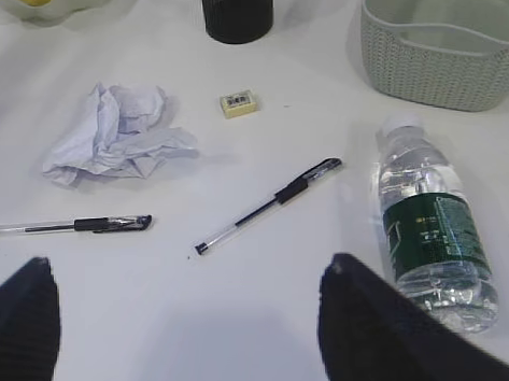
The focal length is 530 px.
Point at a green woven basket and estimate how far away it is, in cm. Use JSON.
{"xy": [447, 29], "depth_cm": 41.8}
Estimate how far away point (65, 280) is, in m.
0.44
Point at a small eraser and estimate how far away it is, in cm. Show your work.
Position in the image: (239, 102)
Opposite edges: (222, 108), (256, 100)
Apparent size = √((256 − 222)² + (108 − 100)²) = 35 px
Real size ≈ 3.5 cm
Distance from the camera = focal length × real size / apparent size = 530 × 3.5 / 35 = 53.0 cm
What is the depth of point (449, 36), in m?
0.42
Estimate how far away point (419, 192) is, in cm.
37.9
